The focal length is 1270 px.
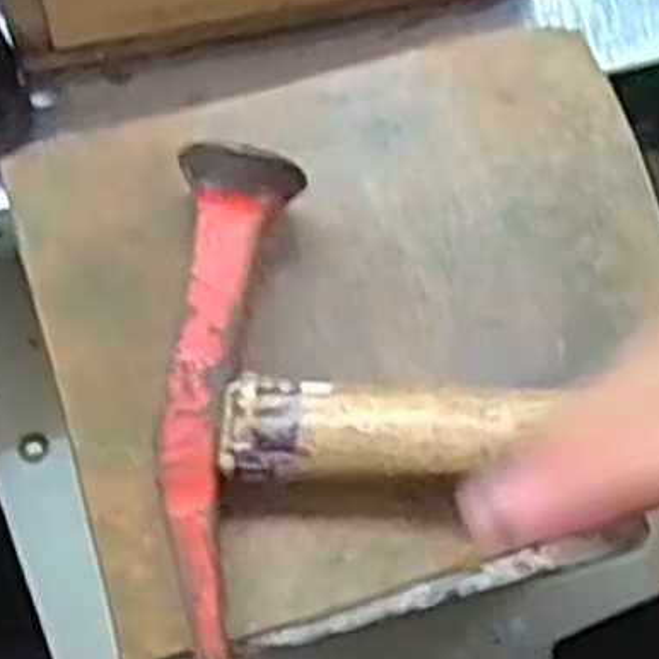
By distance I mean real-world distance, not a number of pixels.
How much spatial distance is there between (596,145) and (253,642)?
0.179m

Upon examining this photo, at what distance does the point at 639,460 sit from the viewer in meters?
0.198

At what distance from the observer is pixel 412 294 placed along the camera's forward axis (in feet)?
1.208

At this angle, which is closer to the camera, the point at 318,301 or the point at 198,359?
the point at 198,359

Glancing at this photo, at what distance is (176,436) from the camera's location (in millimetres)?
327

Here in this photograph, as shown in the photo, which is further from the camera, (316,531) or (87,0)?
(87,0)

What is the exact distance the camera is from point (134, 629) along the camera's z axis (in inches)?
13.40

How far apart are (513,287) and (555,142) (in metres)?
0.049

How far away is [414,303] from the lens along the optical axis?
0.368 meters

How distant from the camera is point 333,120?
0.378m

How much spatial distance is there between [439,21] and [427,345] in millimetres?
137

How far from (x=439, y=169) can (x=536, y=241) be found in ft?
0.117

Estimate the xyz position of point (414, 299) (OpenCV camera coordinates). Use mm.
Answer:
(24, -9, 368)

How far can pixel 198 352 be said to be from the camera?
1.088ft

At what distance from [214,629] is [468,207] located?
0.142 metres

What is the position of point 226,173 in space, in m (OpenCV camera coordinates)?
(-0.028, -0.042, 0.338)

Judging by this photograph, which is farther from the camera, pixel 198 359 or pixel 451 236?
pixel 451 236

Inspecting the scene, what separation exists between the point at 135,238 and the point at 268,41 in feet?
0.346

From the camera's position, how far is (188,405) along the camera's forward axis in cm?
32.9

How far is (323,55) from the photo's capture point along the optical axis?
439 mm

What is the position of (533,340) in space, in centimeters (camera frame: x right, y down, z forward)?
(5.9, 0.3, 36.8)
